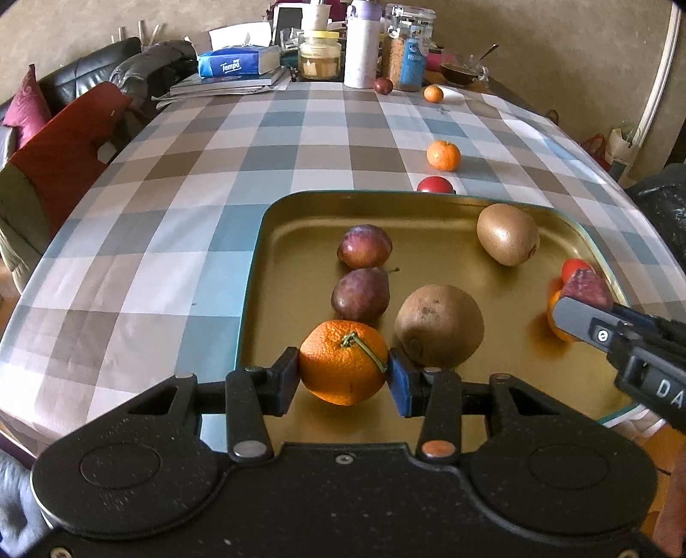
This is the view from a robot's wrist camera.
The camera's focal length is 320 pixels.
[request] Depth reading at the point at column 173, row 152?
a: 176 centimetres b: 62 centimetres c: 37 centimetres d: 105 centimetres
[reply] c: 37 centimetres
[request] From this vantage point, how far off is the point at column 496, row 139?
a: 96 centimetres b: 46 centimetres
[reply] b: 46 centimetres
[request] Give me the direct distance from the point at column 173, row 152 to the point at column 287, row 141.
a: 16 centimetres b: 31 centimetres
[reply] a: 16 centimetres
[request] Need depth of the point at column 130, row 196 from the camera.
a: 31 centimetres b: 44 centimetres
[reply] a: 31 centimetres
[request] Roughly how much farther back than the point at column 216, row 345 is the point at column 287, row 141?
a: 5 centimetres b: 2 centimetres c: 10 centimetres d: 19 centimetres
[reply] d: 19 centimetres
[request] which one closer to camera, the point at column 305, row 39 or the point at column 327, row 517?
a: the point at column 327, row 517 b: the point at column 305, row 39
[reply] a: the point at column 327, row 517
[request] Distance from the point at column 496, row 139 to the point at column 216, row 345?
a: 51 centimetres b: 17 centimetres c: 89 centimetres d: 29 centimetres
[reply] a: 51 centimetres
